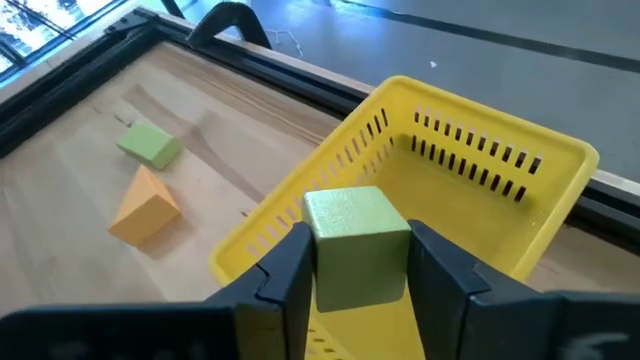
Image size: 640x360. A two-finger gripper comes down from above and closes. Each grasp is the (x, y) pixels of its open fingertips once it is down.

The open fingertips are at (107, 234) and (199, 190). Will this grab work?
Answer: Yes

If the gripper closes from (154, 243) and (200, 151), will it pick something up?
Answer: No

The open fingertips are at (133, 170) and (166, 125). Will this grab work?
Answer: Yes

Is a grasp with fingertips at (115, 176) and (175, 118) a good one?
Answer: Yes

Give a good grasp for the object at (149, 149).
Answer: [[130, 169], [170, 127]]

